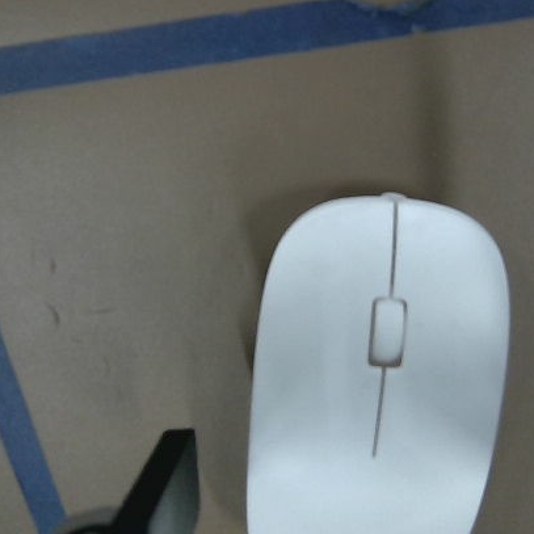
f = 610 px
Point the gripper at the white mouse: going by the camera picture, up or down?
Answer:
up
